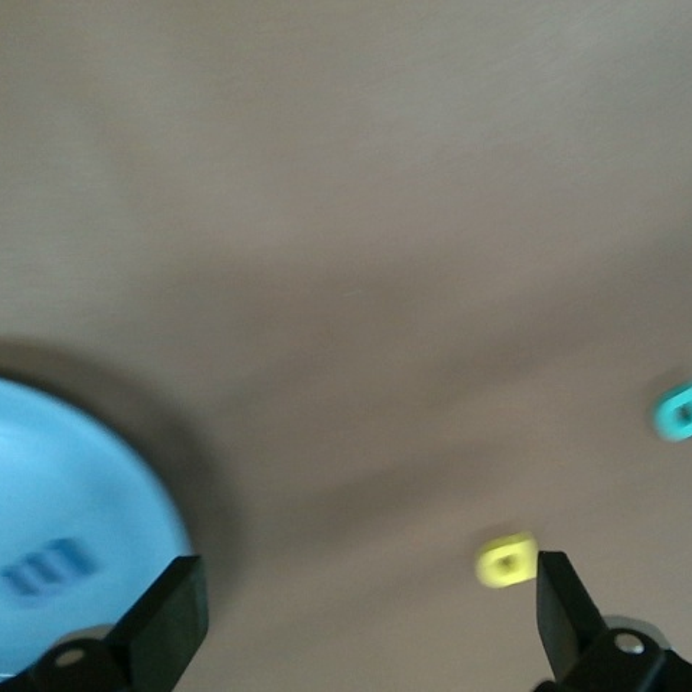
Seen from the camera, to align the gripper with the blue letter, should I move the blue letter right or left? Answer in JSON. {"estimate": "left"}
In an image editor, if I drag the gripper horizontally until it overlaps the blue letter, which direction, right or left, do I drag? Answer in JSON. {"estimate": "right"}
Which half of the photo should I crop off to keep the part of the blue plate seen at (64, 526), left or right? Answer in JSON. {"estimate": "right"}
